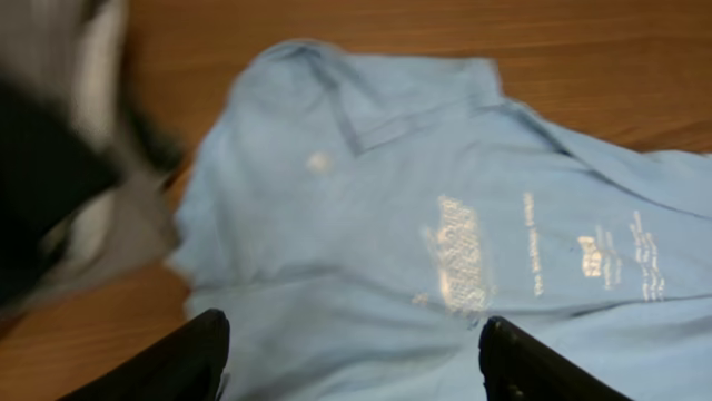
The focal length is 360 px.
Input: Of point (178, 276) and point (181, 370), which lies nearer to the camera?
Output: point (181, 370)
Input: does point (559, 358) sit closer to the lens than point (555, 52) does
Output: yep
Input: I want to know how far point (389, 48) is from the camera. Measure in cm.
Output: roughly 34.4 centimeters
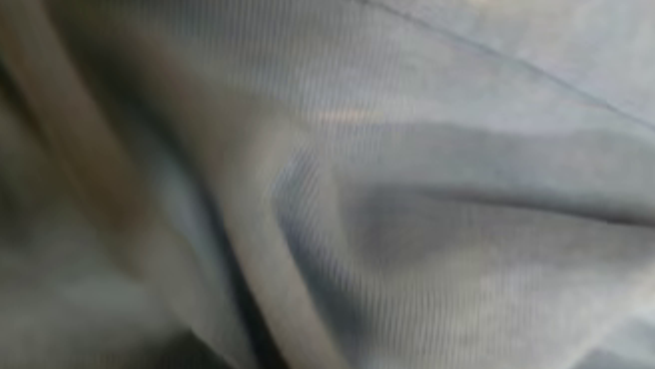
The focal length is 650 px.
Input: I want to know how far point (72, 44) is from the camera. Measure in cm.
Output: roughly 9.7 centimeters
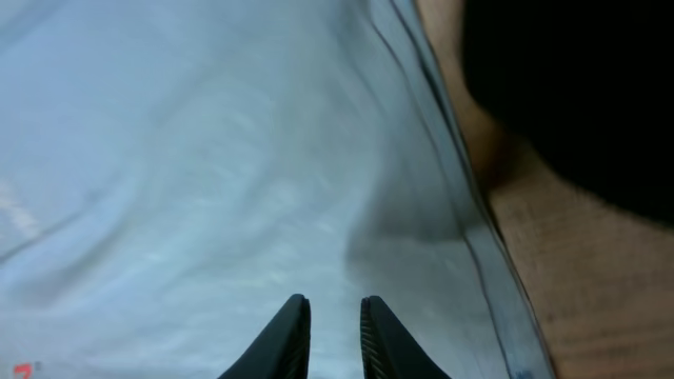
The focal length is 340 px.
Input: I want to know how far point (46, 354) is from the camera. Measure in cm.
Output: roughly 30.6 centimeters
